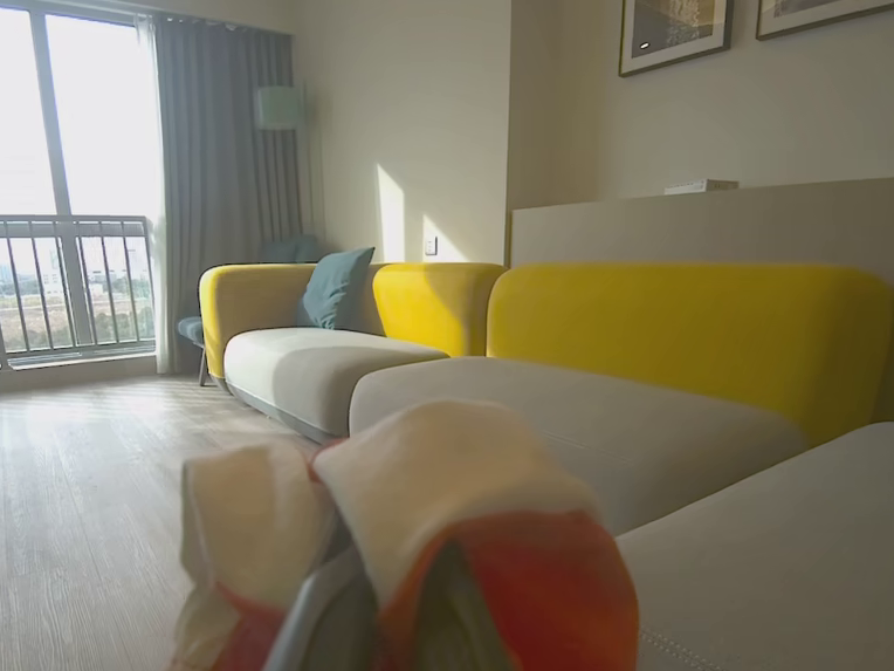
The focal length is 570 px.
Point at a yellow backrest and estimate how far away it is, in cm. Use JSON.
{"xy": [761, 335], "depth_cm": 130.9}
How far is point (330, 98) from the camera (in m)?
3.298
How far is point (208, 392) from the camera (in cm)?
295.0
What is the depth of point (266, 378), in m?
2.336
